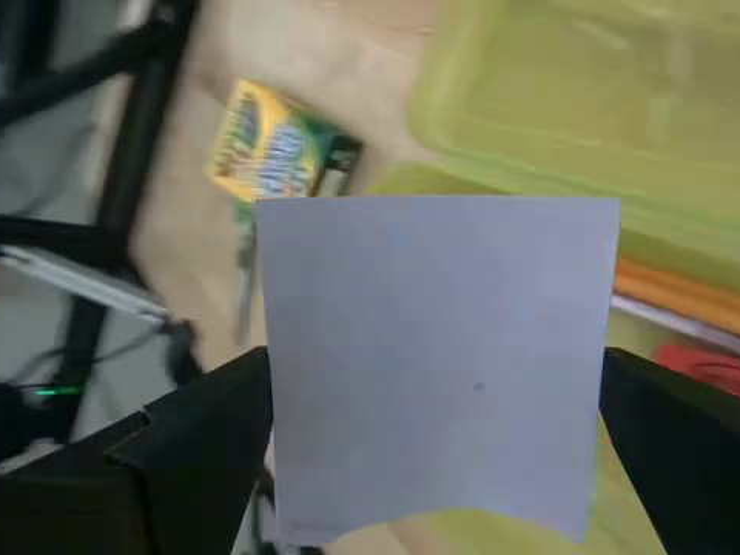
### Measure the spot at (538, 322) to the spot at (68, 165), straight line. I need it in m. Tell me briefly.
0.672 metres

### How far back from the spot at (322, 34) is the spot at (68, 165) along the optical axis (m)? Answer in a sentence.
The spot at (68, 165) sits 0.269 metres further back.

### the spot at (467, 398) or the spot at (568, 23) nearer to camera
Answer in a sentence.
The spot at (467, 398) is nearer the lens.

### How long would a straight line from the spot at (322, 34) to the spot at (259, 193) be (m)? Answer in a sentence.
It comes to 0.122 metres.

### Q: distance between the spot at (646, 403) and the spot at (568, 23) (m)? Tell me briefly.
~0.204 metres

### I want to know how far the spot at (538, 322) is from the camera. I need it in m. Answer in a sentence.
The depth is 0.101 metres.

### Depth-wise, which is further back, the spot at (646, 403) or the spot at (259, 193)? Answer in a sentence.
The spot at (259, 193) is the farther one.

